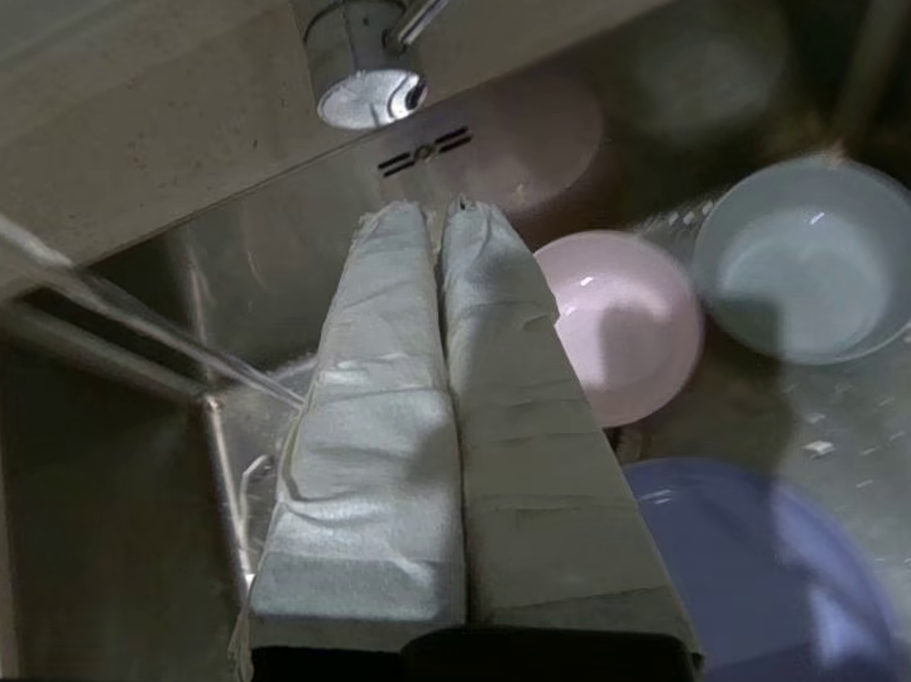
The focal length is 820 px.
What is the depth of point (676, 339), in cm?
50.0
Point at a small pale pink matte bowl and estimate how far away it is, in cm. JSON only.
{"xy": [621, 286], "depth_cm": 52.6}
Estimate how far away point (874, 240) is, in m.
0.477
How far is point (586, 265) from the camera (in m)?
0.526
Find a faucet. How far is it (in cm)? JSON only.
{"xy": [363, 20], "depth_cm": 32.4}
